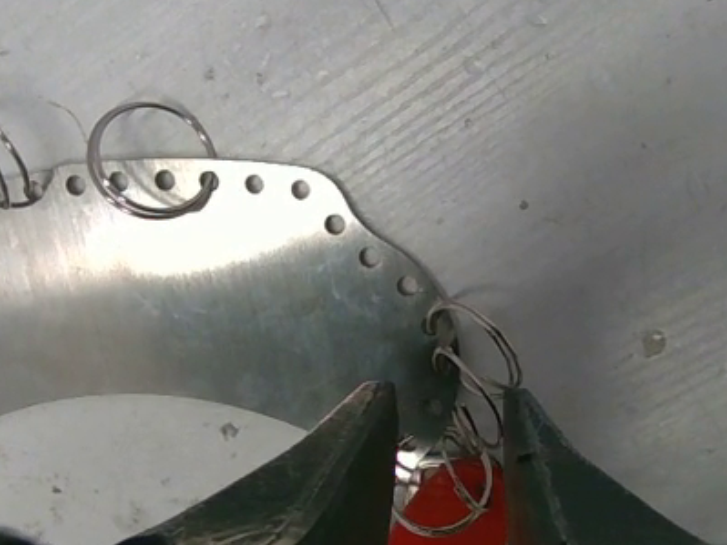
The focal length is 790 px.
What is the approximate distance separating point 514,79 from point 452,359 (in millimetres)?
58

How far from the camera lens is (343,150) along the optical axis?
163 mm

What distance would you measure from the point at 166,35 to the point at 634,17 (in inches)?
3.65

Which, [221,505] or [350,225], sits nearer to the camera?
[221,505]

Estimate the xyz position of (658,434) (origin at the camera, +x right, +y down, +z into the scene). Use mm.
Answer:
(62, 34, 159)

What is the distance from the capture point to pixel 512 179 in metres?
0.157

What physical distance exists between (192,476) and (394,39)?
10.5 centimetres

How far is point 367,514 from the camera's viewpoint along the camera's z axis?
0.369 ft

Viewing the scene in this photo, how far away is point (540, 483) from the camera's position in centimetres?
9.1

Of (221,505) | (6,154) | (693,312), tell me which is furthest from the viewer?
(6,154)

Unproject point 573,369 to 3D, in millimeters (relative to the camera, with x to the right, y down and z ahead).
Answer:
(44, 20, 160)

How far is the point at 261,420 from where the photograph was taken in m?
0.177

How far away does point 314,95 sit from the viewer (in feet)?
0.533

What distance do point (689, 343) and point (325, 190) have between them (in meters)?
0.081

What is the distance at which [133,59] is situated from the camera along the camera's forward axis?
16.9cm

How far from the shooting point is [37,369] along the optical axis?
186 millimetres

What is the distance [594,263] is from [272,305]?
68 mm

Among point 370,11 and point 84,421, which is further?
point 84,421

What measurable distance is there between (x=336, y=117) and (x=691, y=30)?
0.071 metres

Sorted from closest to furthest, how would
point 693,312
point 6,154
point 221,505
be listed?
point 221,505
point 693,312
point 6,154

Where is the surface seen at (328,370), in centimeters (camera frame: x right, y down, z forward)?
(-0.7, 2.1, 17.1)

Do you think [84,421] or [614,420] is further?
[84,421]

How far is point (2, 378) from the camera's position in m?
0.188
